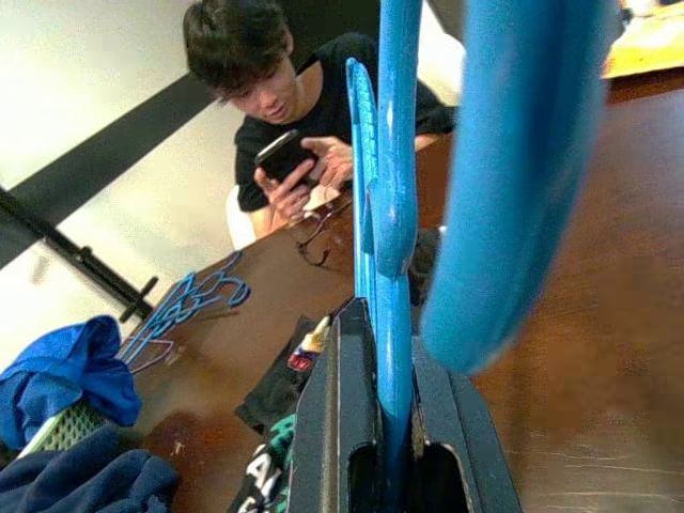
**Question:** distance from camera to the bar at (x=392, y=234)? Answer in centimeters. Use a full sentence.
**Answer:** From the viewpoint of this photo, the bar at (x=392, y=234) is 6.8 centimeters away.

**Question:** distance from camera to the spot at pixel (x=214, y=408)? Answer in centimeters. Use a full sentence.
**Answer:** From the viewpoint of this photo, the spot at pixel (x=214, y=408) is 44.4 centimeters away.

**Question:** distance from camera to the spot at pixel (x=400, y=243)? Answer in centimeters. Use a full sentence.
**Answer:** From the viewpoint of this photo, the spot at pixel (x=400, y=243) is 6.9 centimeters away.

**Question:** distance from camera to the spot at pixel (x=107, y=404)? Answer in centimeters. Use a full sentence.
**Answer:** From the viewpoint of this photo, the spot at pixel (x=107, y=404) is 51.4 centimeters away.

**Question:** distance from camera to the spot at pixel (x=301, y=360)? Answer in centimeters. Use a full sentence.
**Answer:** From the viewpoint of this photo, the spot at pixel (x=301, y=360) is 38.1 centimeters away.

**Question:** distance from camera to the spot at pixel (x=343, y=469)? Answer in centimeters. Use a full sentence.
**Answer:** From the viewpoint of this photo, the spot at pixel (x=343, y=469) is 6.2 centimeters away.

